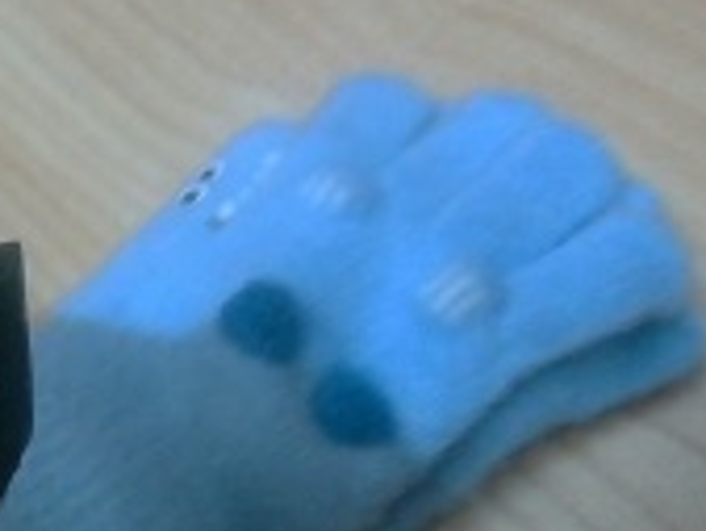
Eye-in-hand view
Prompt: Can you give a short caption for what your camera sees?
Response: Blue and grey knit gloves on a wooden surface

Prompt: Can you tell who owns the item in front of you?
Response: No, I can't tell from the photo who owns it.

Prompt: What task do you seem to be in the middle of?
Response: I seem to be moving in to pick up the blue and grey gloves lying on the wooden surface.

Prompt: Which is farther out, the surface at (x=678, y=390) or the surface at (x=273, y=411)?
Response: surface at (x=678, y=390)

